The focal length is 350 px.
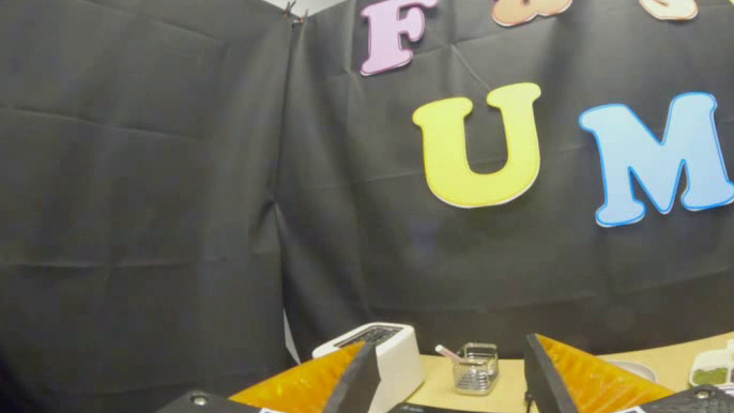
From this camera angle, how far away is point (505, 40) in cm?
80.7

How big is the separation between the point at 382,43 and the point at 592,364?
118.2cm

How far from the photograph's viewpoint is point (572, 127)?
0.699m

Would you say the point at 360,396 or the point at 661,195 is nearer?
the point at 360,396

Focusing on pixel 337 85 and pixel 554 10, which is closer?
pixel 554 10

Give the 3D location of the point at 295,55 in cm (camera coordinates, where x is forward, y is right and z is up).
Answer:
(126.9, -32.7, 68.3)

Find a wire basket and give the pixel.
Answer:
(476,369)

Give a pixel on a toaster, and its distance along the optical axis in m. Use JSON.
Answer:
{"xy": [398, 361], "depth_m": 0.653}

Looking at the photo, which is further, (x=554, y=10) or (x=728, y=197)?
(x=554, y=10)

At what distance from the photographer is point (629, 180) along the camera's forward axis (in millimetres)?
612

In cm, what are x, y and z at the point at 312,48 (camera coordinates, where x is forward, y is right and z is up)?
(124.3, -25.3, 70.2)

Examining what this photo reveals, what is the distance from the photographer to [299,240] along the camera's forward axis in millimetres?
1153

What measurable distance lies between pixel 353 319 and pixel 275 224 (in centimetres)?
43.6

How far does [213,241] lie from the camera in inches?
38.19

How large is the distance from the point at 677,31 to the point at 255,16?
4.963ft

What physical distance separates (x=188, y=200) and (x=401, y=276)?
2.210 feet

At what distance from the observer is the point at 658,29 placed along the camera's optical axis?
54.0cm

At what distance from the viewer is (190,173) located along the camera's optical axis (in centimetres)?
94.7

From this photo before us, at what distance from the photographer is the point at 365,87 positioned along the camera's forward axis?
1.073 m
